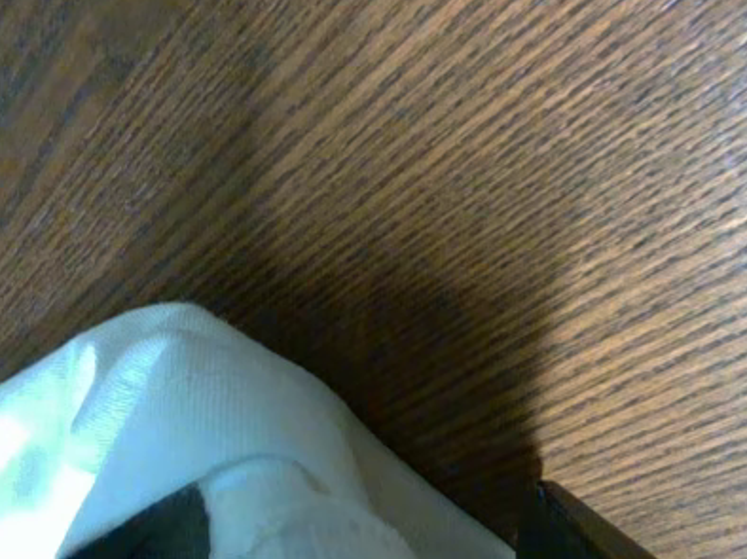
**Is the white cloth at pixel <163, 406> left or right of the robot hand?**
Looks like left.

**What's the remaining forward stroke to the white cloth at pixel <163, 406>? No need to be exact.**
The white cloth at pixel <163, 406> is 1 centimetre ahead.

